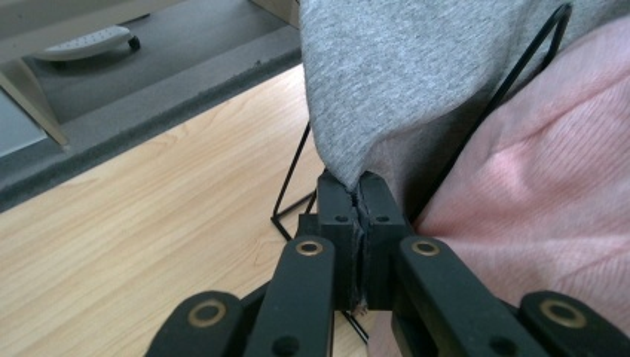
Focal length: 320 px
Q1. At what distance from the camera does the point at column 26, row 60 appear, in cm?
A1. The point at column 26, row 60 sits about 146.8 centimetres away.

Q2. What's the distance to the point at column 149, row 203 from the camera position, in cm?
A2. About 28.3 centimetres.

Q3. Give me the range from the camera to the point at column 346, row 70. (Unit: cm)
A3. That's 9.4 centimetres.

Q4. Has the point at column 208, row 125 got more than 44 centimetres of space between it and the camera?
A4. no

